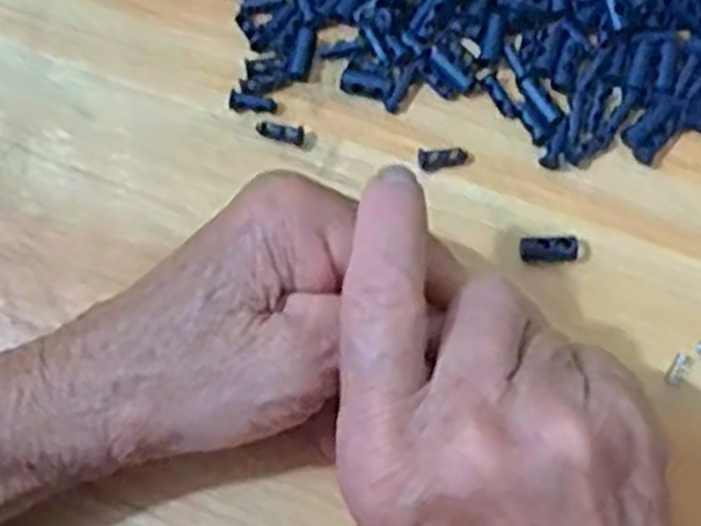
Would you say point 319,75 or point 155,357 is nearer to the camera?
point 155,357

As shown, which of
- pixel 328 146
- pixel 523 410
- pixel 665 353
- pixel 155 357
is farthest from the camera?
pixel 328 146

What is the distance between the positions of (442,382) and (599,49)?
0.15 meters

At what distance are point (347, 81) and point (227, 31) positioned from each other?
0.161 feet

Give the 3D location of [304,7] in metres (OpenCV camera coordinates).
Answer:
(-0.017, -0.092, 0.307)

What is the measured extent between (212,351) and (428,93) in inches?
5.31

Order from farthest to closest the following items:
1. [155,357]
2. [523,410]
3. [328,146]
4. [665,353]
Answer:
[328,146] > [665,353] > [155,357] > [523,410]

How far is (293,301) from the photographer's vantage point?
216 mm

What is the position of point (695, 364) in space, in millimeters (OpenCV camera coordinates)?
(109, 32, 267)

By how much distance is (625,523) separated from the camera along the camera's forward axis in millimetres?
188

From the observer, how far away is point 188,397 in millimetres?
210

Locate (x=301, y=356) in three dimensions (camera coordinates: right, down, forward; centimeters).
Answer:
(-1.2, 2.3, 20.7)

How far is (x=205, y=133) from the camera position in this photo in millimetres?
297

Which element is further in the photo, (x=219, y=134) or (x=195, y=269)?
(x=219, y=134)

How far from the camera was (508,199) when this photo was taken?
287 millimetres

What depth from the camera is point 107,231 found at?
292mm

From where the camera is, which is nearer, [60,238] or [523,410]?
[523,410]

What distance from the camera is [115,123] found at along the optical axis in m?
0.30

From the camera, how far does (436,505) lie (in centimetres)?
18.5

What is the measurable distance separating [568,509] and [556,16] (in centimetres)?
18.4

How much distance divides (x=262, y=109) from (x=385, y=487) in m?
0.16

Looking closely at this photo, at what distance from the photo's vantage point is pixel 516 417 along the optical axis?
18.6cm

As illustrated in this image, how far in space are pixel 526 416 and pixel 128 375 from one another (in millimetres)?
96
